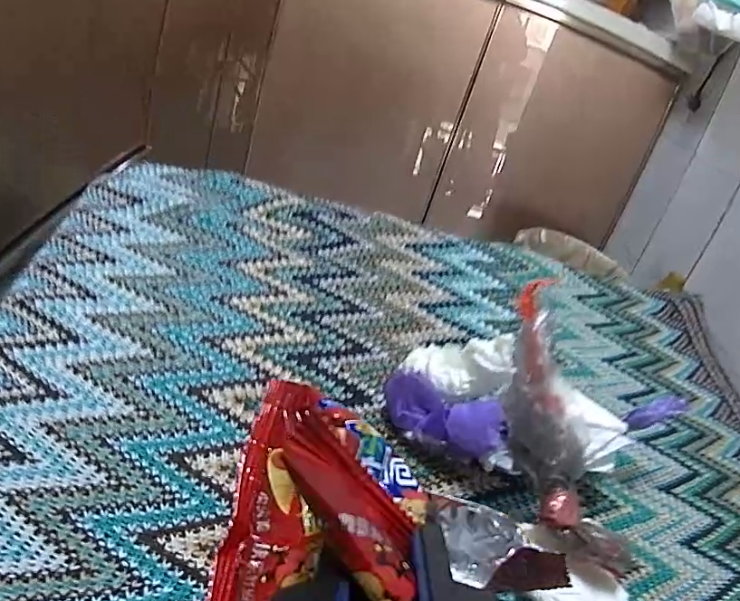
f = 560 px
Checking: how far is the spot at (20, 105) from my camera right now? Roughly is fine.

14in.

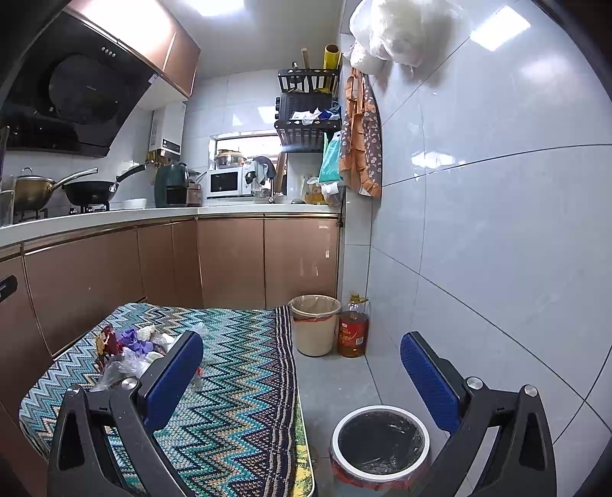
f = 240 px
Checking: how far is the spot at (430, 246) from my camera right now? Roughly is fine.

23in.

